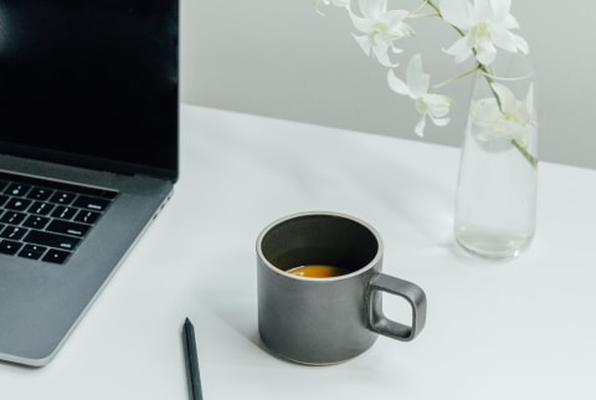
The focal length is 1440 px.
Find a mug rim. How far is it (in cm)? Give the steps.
Pixel: (320, 214)
Edges: (256, 244), (383, 247)
Apparent size = √((383 - 256)² + (247 - 244)²) = 127 px
Actual size ≈ 8.6 cm
Distance = focal length · actual size / apparent size = 1440 · 8.6 / 127 = 97.5 cm
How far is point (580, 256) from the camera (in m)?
1.12
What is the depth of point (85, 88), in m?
1.15
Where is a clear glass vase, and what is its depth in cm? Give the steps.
Pixel: (499, 163)
Edges: (489, 257), (512, 54)
Apparent size = √((512 - 489)² + (257 - 54)²) = 204 px
Actual size ≈ 15.3 cm
Distance = focal length · actual size / apparent size = 1440 · 15.3 / 204 = 108.0 cm
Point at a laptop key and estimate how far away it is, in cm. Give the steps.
Pixel: (52, 240)
Edges: (25, 236), (78, 242)
Apparent size = √((78 - 25)² + (242 - 236)²) = 53 px
Actual size ≈ 4.0 cm
Distance = focal length · actual size / apparent size = 1440 · 4.0 / 53 = 108.7 cm
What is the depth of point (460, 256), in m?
1.12
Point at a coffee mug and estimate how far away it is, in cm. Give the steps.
Pixel: (327, 290)
Edges: (257, 241), (410, 339)
Apparent size = √((410 - 257)² + (339 - 241)²) = 182 px
Actual size ≈ 12.5 cm
Distance = focal length · actual size / apparent size = 1440 · 12.5 / 182 = 98.9 cm
